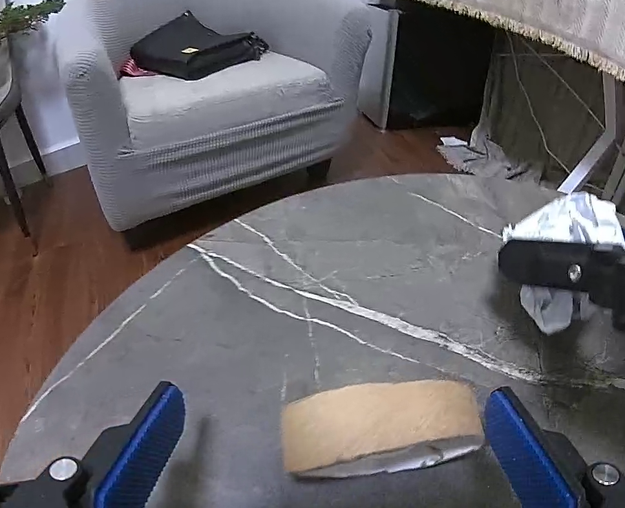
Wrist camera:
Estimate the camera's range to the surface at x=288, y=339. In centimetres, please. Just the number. 15.8
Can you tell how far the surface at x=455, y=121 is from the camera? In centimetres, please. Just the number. 149.7
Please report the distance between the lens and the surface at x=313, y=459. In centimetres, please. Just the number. 10.1
